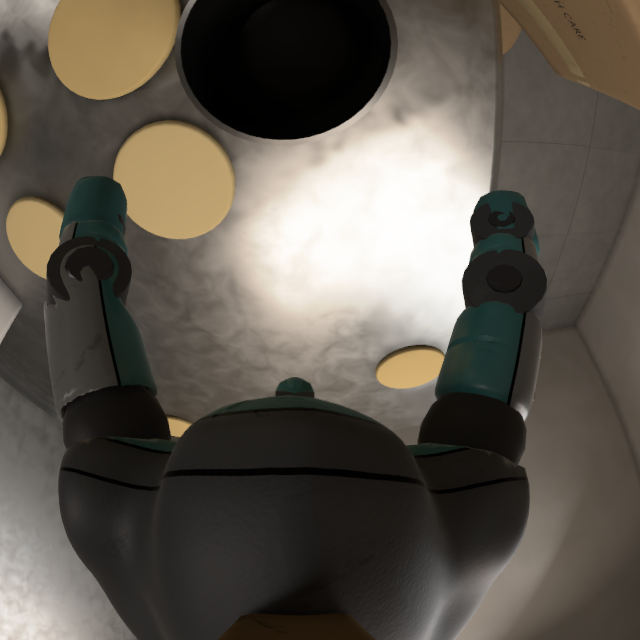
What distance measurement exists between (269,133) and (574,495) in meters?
2.056

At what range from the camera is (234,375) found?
0.700 m

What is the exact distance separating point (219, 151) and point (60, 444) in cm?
138.2

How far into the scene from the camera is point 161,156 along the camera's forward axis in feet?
1.038

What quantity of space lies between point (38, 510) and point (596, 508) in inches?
104.61

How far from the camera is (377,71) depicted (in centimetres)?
16.0

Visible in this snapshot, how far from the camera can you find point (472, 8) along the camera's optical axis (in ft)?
0.653

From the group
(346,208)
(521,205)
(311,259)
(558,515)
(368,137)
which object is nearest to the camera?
(521,205)

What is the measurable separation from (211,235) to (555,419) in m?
2.029

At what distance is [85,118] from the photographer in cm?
27.0

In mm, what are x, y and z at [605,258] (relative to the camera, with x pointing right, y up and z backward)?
(1746, 376, -1400)

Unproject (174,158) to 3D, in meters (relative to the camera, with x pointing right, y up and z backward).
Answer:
(-0.172, 0.191, -0.321)

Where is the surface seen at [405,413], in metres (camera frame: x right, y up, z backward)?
(0.248, -0.271, -0.887)

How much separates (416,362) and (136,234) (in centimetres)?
57.6

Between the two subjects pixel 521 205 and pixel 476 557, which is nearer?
pixel 476 557

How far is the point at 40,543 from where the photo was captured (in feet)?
2.254

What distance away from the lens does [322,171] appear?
36.3 centimetres

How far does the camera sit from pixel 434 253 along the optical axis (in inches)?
18.15

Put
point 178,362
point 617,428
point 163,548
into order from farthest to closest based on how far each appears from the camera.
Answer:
point 617,428 → point 178,362 → point 163,548

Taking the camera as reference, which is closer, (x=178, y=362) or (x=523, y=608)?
(x=178, y=362)

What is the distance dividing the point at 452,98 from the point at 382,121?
90 mm

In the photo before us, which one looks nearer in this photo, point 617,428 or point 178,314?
point 178,314

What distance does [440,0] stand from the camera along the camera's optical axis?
19.8cm
